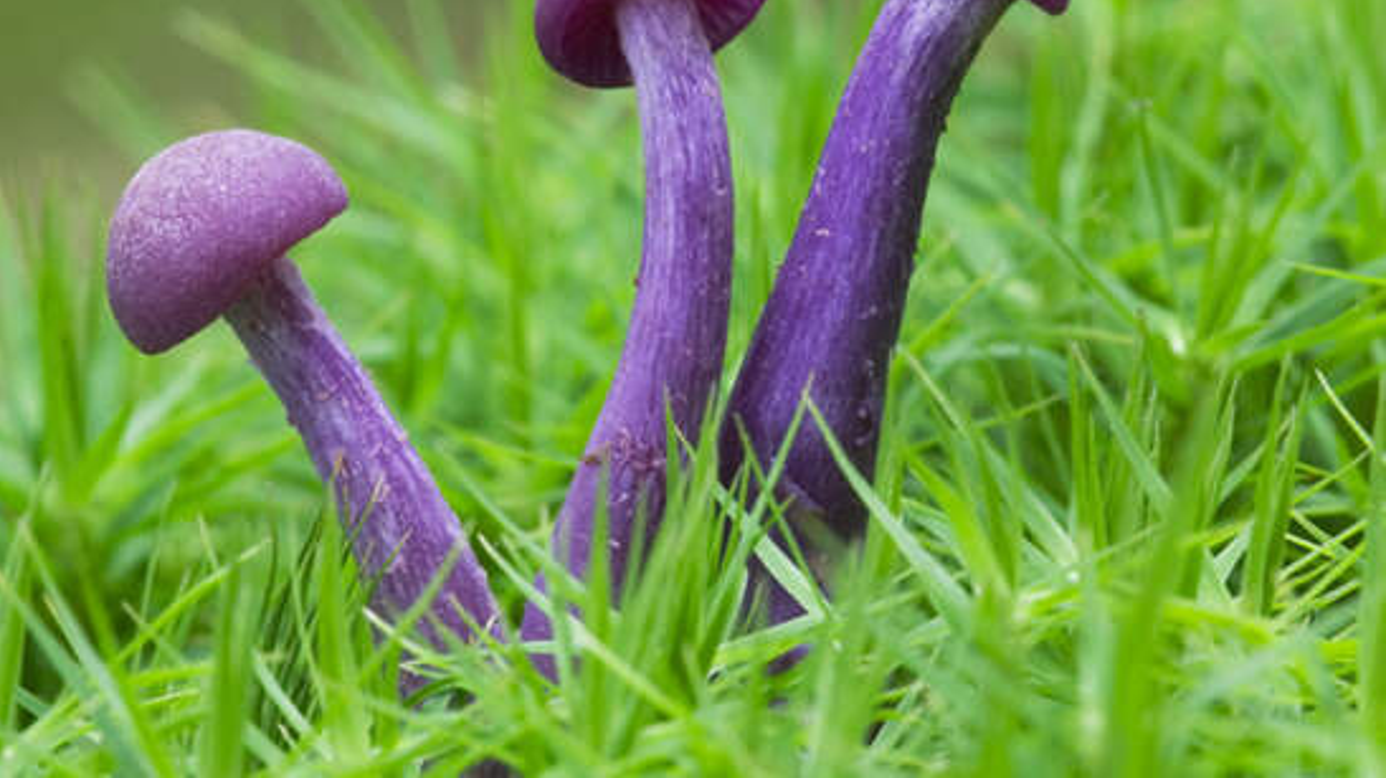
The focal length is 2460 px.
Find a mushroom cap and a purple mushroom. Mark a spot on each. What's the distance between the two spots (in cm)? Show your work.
Mushroom cap: pixel (209, 229), depth ≈ 18.1 cm
Purple mushroom: pixel (682, 297), depth ≈ 19.2 cm
Difference across the image ≈ 3.6 cm
Depth difference = 19.2 − 18.1 = 1.1 cm
Distance = √(difference across the image² + depth difference²) = √(3.6² + 1.1²) = 3.8 cm
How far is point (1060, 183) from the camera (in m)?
0.244
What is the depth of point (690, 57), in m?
0.200
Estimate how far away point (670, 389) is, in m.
0.191
